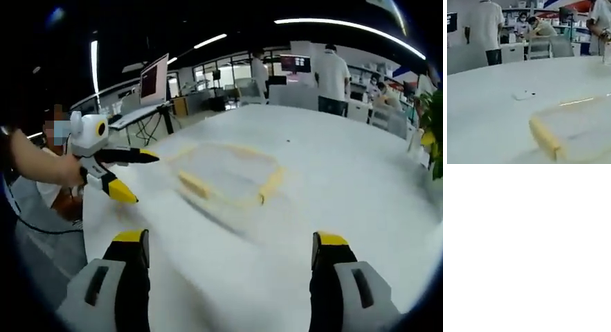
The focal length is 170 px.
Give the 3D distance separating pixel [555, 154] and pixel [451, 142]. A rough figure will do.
Looks like 9 inches.
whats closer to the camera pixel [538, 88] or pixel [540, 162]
Pixel [540, 162] is the nearer one.
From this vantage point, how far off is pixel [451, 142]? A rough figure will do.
Maybe 11 inches.
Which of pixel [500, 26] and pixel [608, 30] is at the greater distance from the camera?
Pixel [500, 26], I'd say.
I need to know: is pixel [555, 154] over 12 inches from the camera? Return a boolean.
False
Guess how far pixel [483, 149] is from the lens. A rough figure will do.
Maybe 10 inches.
